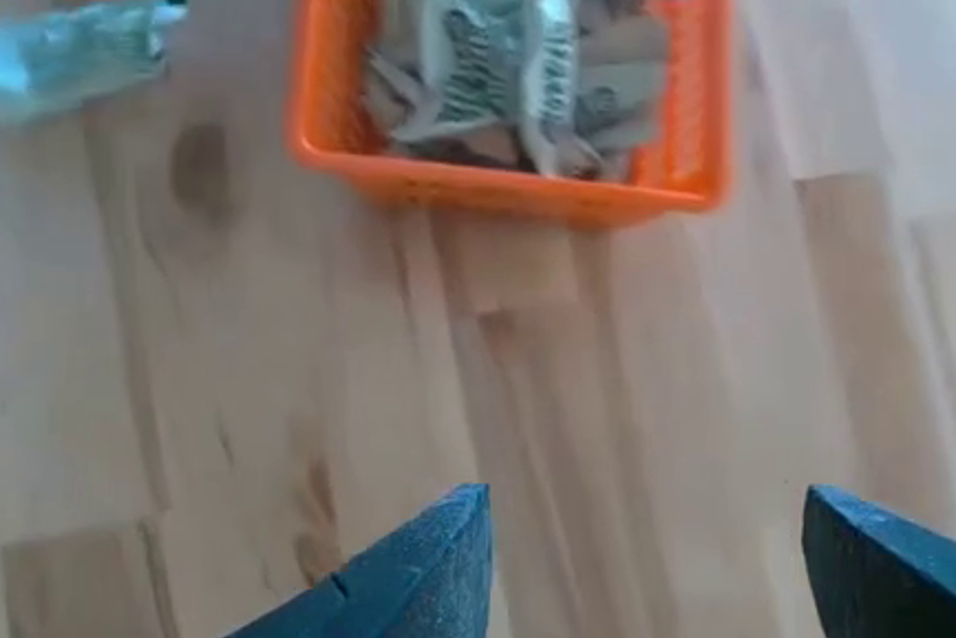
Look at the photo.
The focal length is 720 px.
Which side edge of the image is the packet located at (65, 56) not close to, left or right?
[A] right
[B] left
[A]
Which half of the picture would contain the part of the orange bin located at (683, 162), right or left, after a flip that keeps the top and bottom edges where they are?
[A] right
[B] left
[B]
